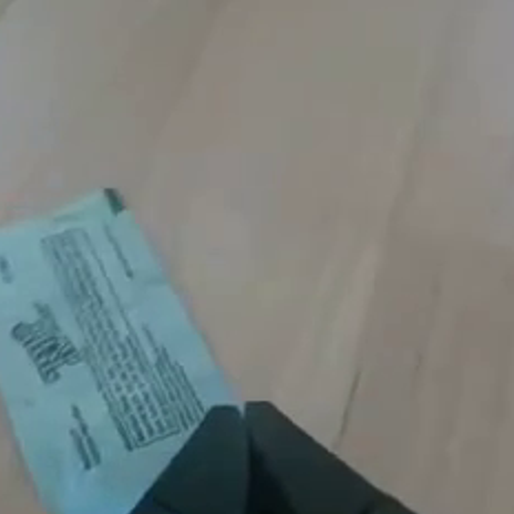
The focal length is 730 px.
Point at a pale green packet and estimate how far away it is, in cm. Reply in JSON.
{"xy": [94, 351], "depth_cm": 11.8}
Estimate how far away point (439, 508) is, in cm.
10.2
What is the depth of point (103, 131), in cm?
13.9
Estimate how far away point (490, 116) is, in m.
0.132
